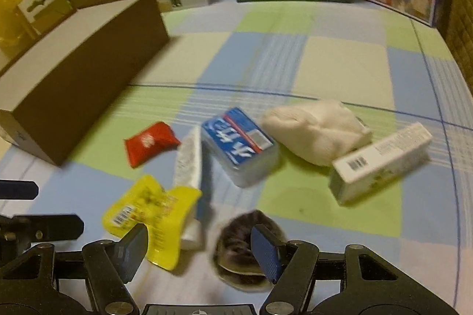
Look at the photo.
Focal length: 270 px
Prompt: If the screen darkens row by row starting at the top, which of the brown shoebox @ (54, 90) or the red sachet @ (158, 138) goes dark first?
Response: the brown shoebox

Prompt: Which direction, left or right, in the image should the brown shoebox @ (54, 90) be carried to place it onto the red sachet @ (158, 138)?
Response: right

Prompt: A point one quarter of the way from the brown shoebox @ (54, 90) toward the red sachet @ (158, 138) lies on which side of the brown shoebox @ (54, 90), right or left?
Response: right

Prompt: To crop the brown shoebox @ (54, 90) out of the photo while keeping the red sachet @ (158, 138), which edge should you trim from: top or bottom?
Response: top

